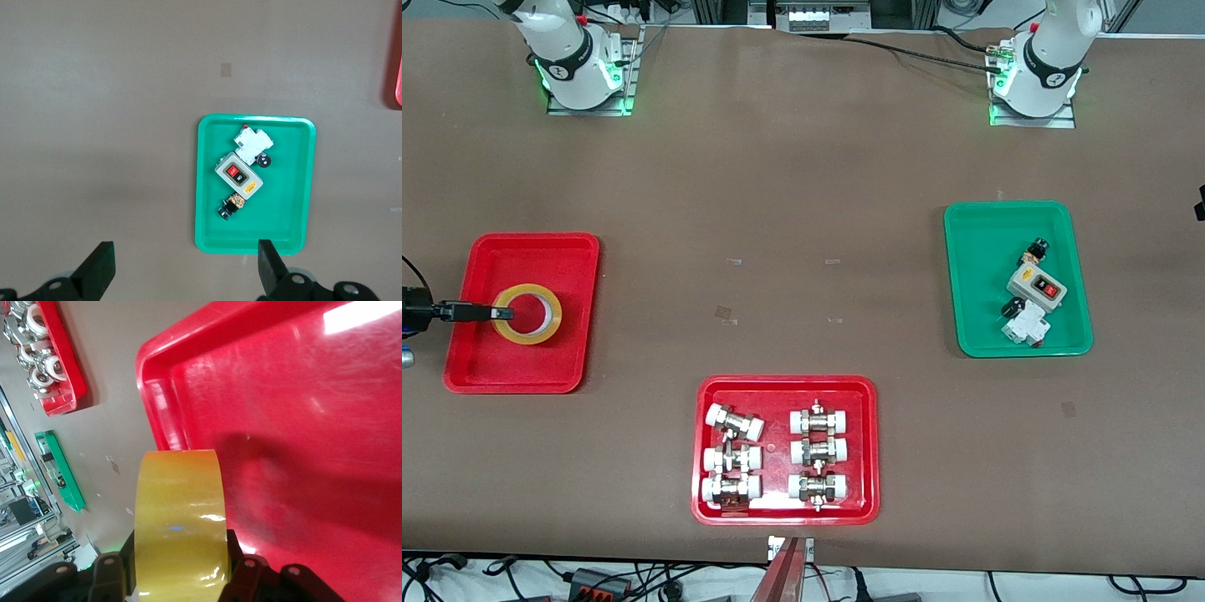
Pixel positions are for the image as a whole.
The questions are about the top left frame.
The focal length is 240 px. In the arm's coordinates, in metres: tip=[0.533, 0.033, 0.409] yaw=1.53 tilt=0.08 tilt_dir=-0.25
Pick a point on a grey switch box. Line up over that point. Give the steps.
Grey switch box: at (239, 176)
Spot straight below the gripper: (201, 153)
Offset right in the image ≈ 0.082 m
Offset up in the image ≈ -0.049 m
Image right, in the arm's axes = (cos(yaw), sin(yaw)) = (cos(1.53), sin(1.53)) = (0.041, 0.999)
Image up, in the arm's axes = (-sin(yaw), cos(yaw)) = (-0.999, 0.041)
Move = offset right · image right + offset up · image up = 0.082 · (0.041, 0.999) + (-0.049) · (-0.999, 0.041) = (0.052, 0.080) m
Goal = tip + move = (0.533, 0.033) + (0.052, 0.080) = (0.585, 0.113) m
Length of the move = √(0.052² + 0.080²) = 0.095 m
Already lined up (within 0.02 m)? 0.095 ≥ 0.02, so no
